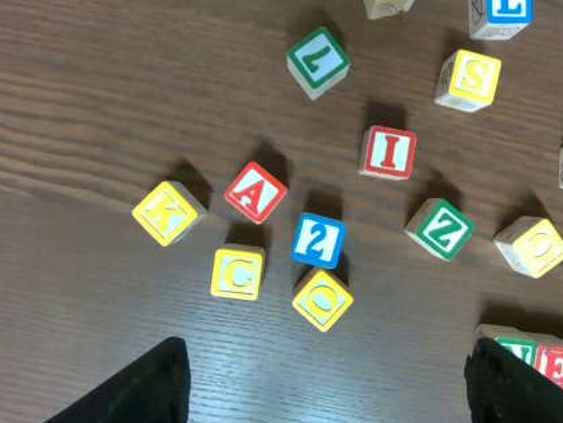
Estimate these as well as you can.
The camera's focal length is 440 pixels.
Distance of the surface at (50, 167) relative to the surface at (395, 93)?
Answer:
Approximately 243 millimeters
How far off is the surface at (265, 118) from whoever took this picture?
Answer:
Approximately 304 millimeters
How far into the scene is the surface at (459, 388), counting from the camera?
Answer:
Approximately 306 millimeters
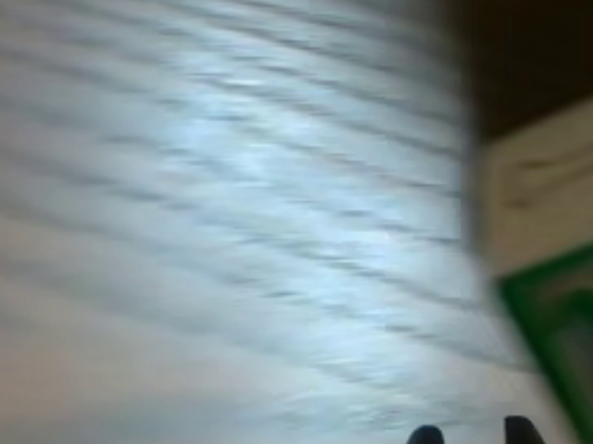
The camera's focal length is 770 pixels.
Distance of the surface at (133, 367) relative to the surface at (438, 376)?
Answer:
Approximately 50 millimeters
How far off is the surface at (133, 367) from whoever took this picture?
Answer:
Approximately 134 millimeters
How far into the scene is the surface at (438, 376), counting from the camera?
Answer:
Approximately 122 millimeters
